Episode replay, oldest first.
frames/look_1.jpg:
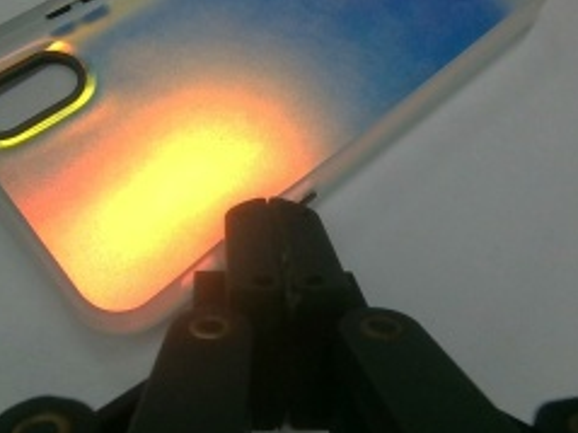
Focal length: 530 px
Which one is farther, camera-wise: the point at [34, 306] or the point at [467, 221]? Of the point at [34, 306] and the point at [467, 221], the one farther from the camera is the point at [467, 221].
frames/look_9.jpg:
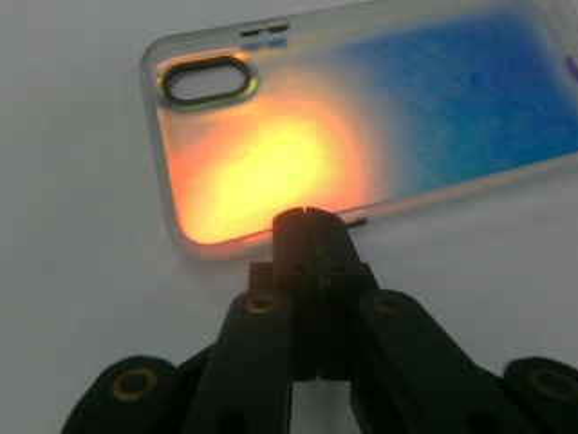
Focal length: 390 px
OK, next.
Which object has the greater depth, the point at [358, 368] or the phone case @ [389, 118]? Comparing the phone case @ [389, 118] and the point at [358, 368], the more distant object is the phone case @ [389, 118].
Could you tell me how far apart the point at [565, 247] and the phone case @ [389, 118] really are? The point at [565, 247] and the phone case @ [389, 118] sit about 2.6 in from each other.
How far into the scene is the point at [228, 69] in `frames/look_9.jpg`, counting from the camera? The point at [228, 69] in `frames/look_9.jpg` appears at a camera distance of 5.1 in.
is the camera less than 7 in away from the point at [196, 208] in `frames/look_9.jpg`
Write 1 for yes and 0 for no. 1
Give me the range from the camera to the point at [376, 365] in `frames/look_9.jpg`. From the lens, the point at [376, 365] in `frames/look_9.jpg` is about 2.4 in away.
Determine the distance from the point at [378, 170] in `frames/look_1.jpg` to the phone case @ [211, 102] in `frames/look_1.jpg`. The Euclidean distance from the point at [378, 170] in `frames/look_1.jpg` to the phone case @ [211, 102] in `frames/look_1.jpg` measures 1.7 in.
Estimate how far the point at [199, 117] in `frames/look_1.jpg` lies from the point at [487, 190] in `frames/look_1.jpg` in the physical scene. Taking depth into account, the point at [487, 190] in `frames/look_1.jpg` and the point at [199, 117] in `frames/look_1.jpg` are 2.8 in apart.
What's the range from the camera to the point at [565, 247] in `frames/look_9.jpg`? The camera depth at the point at [565, 247] in `frames/look_9.jpg` is 4.8 in.
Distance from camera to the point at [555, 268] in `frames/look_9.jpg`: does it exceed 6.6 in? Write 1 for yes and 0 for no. 0
